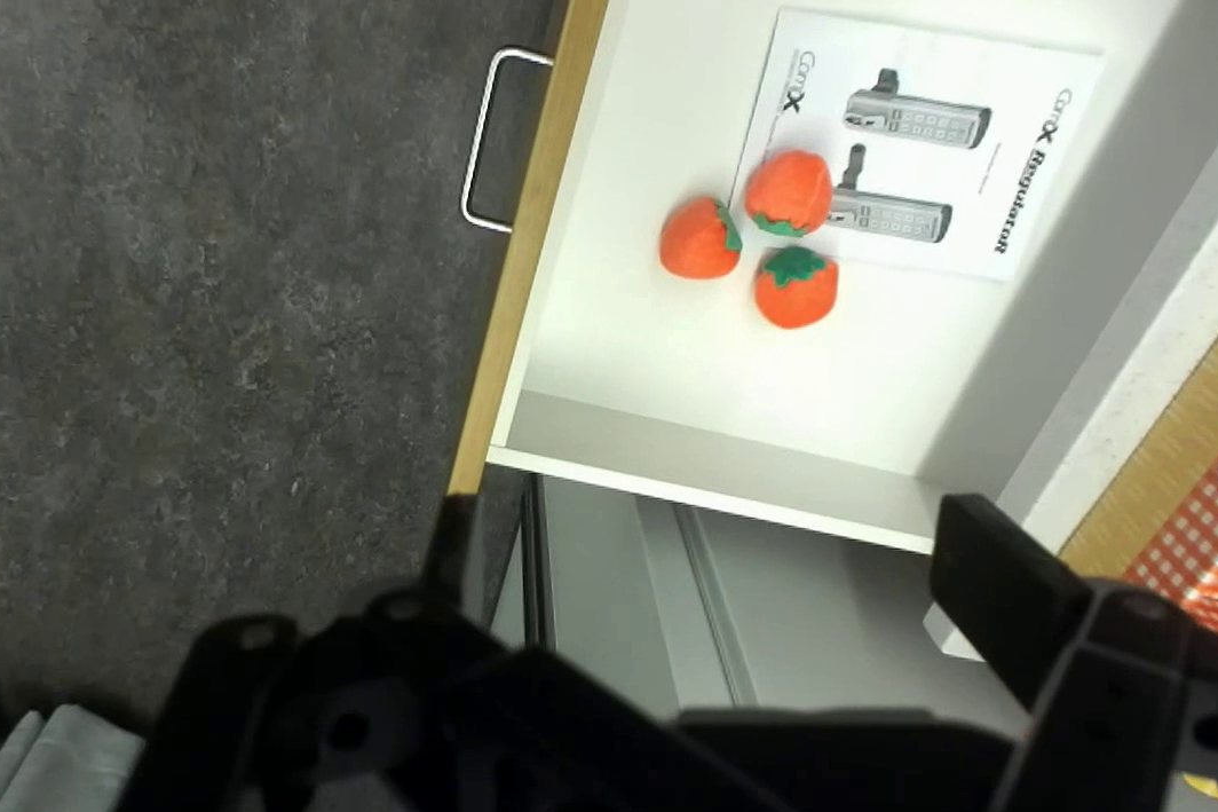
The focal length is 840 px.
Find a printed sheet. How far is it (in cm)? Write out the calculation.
Position in the image: (1007, 148)
Edge pixels: (750, 121), (1055, 168)
Size in pixels = √((1055 − 750)² + (168 − 121)²) = 309 px
True size ≈ 21.0 cm
Depth = focal length × true size / size in pixels = 840 × 21.0 / 309 = 57.1 cm
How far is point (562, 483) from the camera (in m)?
1.139
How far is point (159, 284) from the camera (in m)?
1.367
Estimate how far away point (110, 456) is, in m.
1.519
